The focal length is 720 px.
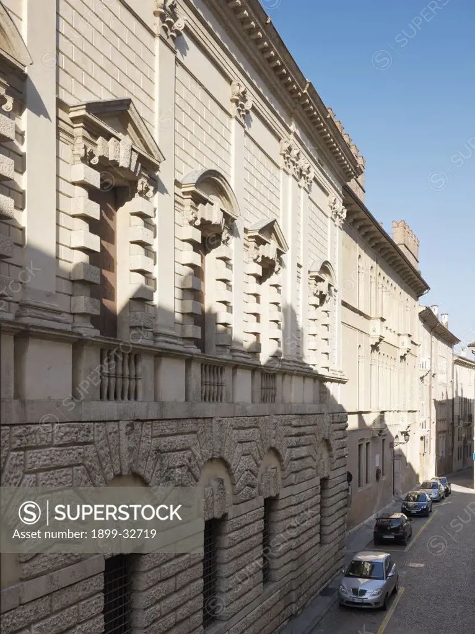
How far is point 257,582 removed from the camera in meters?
17.5

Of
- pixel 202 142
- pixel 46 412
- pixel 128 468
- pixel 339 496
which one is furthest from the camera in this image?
pixel 339 496

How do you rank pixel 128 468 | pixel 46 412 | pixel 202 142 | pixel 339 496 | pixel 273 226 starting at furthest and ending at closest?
pixel 339 496, pixel 273 226, pixel 202 142, pixel 128 468, pixel 46 412

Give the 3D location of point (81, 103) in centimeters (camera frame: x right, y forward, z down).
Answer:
(-232, 1077, -317)

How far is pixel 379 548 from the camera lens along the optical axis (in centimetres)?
3089

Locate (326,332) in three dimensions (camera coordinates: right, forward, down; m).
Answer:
(3.08, 25.17, 0.55)

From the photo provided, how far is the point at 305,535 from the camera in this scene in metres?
21.8

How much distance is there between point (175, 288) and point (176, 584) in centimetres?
547

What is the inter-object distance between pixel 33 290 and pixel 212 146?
7804mm

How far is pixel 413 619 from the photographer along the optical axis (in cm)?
2067

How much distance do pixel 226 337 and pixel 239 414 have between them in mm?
1816

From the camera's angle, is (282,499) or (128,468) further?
(282,499)

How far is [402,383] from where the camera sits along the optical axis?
48.9 metres

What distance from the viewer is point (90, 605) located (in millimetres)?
10203

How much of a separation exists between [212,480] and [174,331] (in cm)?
342

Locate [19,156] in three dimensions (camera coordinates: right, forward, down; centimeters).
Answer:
(-285, 946, -209)

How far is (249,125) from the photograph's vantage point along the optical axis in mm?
18781

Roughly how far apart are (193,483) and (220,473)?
5.68 feet

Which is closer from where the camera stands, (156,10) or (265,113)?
(156,10)

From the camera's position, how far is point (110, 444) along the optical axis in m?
10.9

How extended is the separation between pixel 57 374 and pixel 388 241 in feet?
106

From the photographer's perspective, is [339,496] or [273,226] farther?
[339,496]

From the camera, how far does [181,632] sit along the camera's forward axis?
13.2 m
